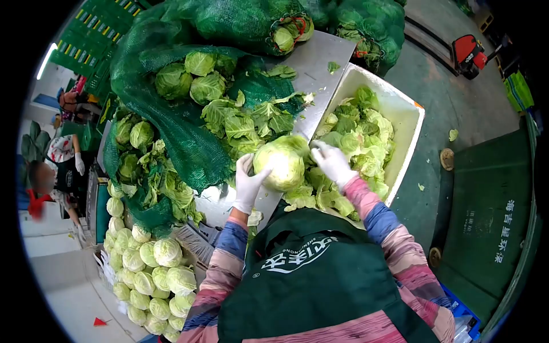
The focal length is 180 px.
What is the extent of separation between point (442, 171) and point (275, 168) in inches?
65.24

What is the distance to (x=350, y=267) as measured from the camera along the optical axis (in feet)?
0.64

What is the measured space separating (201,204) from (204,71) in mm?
487

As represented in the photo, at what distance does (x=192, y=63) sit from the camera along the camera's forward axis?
43.9cm

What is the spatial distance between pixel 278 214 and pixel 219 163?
258 millimetres

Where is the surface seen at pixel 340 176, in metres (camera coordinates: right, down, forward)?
(0.140, 0.006, 0.408)

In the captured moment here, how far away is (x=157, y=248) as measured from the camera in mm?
513

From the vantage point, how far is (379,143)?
0.69 m

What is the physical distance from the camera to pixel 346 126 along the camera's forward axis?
0.64 m

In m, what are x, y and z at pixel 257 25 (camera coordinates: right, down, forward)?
(-0.075, -0.467, 0.396)

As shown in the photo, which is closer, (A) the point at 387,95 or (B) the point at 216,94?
(B) the point at 216,94

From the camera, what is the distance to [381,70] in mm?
814

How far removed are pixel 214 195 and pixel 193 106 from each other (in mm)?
383

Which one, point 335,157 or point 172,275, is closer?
point 335,157

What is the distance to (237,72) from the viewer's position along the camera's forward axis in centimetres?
62.4

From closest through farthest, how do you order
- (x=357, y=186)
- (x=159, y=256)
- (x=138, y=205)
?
(x=357, y=186), (x=159, y=256), (x=138, y=205)

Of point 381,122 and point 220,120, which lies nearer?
point 220,120

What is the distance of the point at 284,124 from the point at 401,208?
130.9 cm

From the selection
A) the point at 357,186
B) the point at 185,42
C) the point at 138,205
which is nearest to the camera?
the point at 357,186

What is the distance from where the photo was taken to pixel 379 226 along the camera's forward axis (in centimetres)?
32.8

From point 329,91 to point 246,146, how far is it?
1.164 feet

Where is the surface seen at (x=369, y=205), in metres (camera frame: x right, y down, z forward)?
(0.196, 0.069, 0.354)

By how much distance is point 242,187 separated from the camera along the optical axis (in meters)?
0.41
